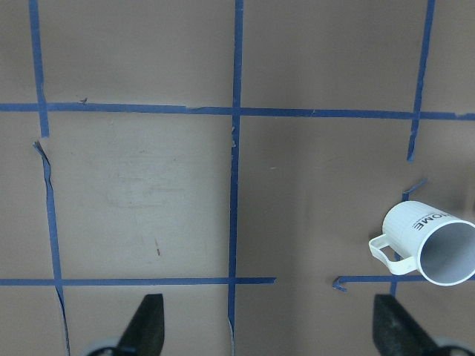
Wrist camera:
Question: How far is the cup at (434, 242) in front of your fingers, counting only the gripper's forward direction?
[A] 30.0 cm [B] 19.0 cm
Answer: A

Question: Looking at the image, does the cup at (434, 242) sit to the right of the end effector?
[A] No [B] Yes
Answer: B

